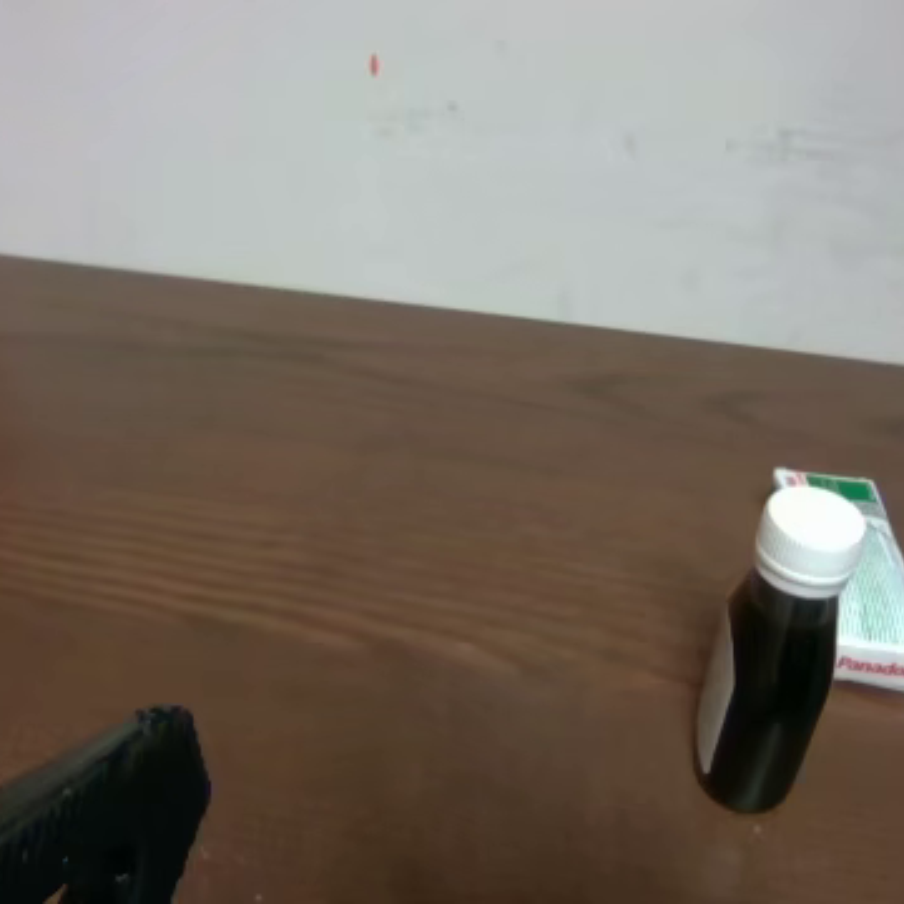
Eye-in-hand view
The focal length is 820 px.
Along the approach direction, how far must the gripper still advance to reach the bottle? 123mm.
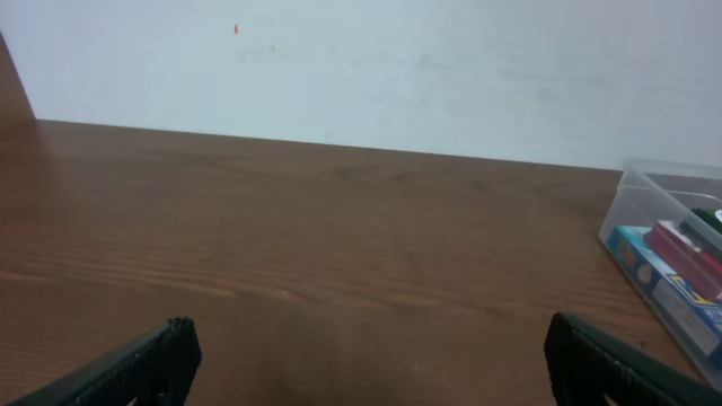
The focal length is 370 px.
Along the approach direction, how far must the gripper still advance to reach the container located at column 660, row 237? 236mm.
